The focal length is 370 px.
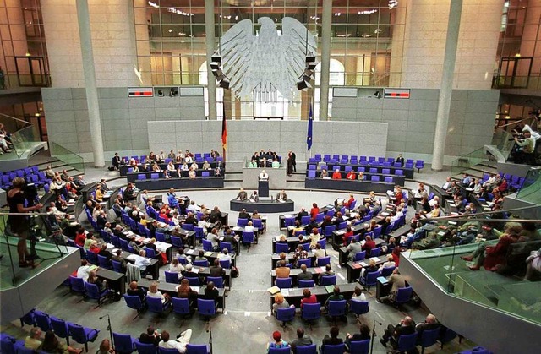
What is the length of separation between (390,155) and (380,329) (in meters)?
19.1

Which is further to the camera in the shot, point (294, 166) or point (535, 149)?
point (294, 166)

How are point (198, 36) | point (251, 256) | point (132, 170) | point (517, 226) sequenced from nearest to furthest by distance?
point (517, 226), point (251, 256), point (132, 170), point (198, 36)

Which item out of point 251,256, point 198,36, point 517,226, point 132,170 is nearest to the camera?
point 517,226

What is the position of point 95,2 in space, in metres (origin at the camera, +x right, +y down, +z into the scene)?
(-11.23, -11.20, 24.02)

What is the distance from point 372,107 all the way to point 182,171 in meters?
13.7

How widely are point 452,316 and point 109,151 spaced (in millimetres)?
24270

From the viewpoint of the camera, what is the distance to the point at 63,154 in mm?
21812

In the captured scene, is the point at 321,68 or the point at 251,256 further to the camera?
the point at 321,68

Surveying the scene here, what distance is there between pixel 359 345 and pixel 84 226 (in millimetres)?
12150

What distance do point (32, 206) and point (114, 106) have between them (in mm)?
18017

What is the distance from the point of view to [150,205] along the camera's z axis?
15.5 metres

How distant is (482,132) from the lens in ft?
79.8

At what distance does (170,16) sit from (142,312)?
2179 cm

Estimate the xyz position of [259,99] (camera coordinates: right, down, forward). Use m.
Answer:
(-0.79, -5.35, 25.70)

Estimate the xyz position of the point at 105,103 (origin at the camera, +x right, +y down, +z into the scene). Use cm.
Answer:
(-1100, -490, 2486)

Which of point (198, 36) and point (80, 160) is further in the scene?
point (198, 36)

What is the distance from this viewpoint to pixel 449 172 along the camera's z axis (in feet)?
77.3

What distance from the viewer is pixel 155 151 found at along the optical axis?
24.3 m

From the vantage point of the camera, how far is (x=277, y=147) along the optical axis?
24.7 m

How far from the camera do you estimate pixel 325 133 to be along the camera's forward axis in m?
24.7

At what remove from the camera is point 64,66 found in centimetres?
2466

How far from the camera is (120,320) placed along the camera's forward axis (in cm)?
944
